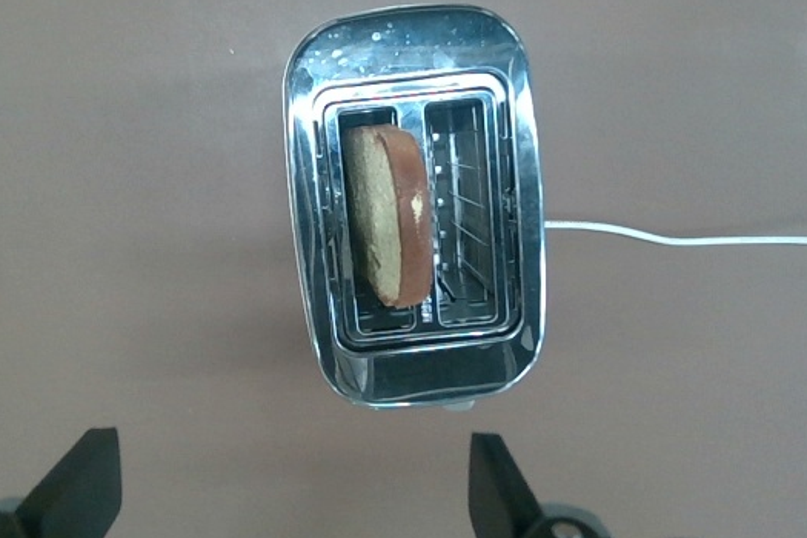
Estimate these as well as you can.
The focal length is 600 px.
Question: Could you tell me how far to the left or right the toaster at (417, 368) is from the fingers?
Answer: Right by 6.2 centimetres

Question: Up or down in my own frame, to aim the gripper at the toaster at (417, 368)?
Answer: Down

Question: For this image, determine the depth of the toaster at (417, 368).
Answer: 37.9 centimetres

